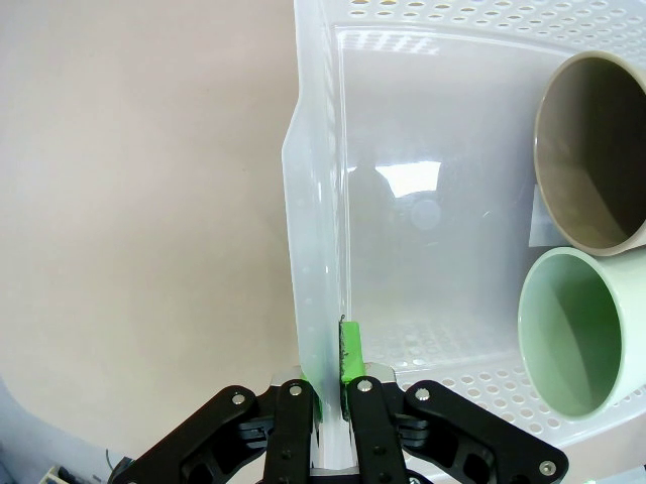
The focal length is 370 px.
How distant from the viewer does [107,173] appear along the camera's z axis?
0.223 metres

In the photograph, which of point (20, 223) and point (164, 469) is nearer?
point (164, 469)

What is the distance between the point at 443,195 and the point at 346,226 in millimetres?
59

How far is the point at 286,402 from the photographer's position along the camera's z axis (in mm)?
97

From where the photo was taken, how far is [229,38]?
0.610ft

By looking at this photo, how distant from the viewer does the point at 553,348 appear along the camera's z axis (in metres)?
0.169

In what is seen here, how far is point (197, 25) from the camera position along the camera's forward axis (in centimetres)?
18.4

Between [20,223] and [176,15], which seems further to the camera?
[20,223]

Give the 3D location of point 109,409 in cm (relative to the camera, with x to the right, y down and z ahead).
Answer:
(-21.9, 16.8, 30.6)

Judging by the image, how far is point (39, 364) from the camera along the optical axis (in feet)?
1.004

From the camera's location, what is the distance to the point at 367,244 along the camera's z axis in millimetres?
214

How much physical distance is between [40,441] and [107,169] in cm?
46.8

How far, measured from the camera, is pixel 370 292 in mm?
223

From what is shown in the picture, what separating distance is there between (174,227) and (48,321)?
0.194 meters

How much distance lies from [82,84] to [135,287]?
0.517 ft

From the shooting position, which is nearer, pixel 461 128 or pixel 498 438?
pixel 498 438

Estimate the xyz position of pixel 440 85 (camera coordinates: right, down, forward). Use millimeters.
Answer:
(63, -87, 177)
